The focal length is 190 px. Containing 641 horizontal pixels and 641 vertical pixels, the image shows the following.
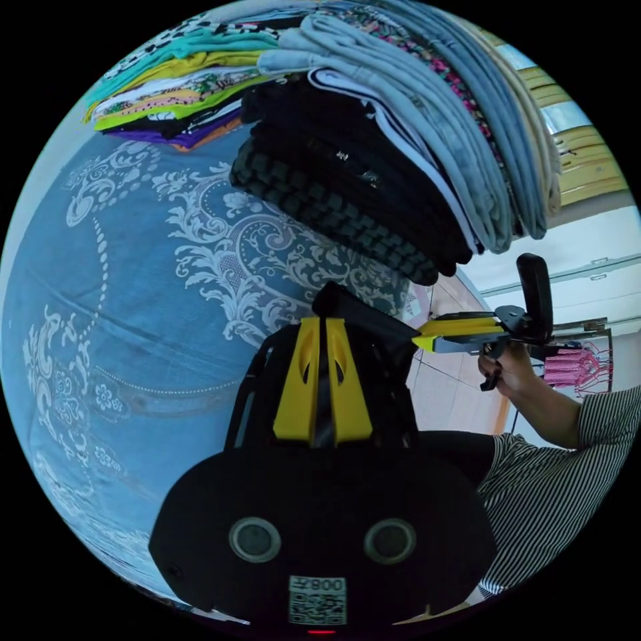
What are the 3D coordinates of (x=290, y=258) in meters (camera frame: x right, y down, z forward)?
(-0.060, -0.128, 0.335)

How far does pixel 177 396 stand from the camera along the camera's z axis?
240 millimetres

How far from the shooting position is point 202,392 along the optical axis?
0.844 ft

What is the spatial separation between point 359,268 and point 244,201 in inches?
10.98

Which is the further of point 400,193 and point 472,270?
point 472,270

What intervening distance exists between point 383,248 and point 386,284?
0.293 feet

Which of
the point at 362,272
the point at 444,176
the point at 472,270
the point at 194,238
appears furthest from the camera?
the point at 472,270

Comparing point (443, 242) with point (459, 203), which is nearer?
point (459, 203)

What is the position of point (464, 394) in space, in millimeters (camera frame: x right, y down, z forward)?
(1975, 945, 2088)

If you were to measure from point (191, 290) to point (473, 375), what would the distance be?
322.7cm

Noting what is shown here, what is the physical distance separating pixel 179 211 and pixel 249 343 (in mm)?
297

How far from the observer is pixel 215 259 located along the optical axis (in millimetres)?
283

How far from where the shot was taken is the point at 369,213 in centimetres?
29.4

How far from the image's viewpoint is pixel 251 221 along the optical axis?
31.2 cm

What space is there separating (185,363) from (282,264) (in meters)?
0.239

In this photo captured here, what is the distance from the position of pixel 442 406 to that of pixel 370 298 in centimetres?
219.8

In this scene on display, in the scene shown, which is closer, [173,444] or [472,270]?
[173,444]

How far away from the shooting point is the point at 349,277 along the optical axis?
0.375m

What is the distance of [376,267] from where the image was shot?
40.7 cm

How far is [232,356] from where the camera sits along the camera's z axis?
0.928 feet

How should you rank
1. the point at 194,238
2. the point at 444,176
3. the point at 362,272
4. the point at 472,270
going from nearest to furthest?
the point at 444,176 < the point at 194,238 < the point at 362,272 < the point at 472,270

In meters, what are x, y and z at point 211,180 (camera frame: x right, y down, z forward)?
(-0.235, -0.308, 0.283)

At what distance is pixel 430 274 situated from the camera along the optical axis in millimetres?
390
